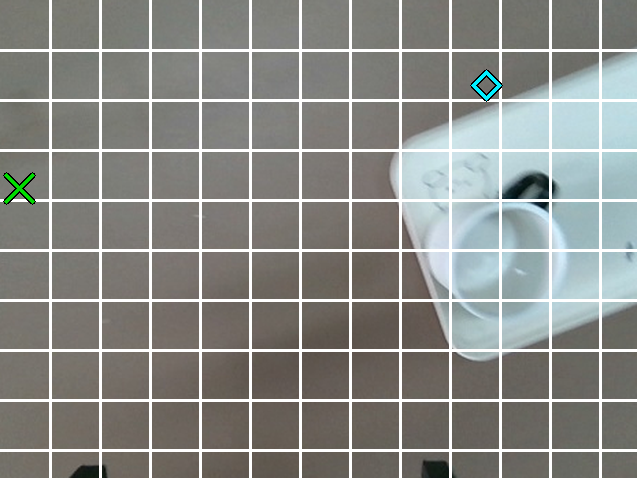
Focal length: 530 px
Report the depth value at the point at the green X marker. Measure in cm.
45.7 centimetres
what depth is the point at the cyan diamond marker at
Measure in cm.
48.1 centimetres
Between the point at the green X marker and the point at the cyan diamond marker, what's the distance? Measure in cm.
42.0 centimetres
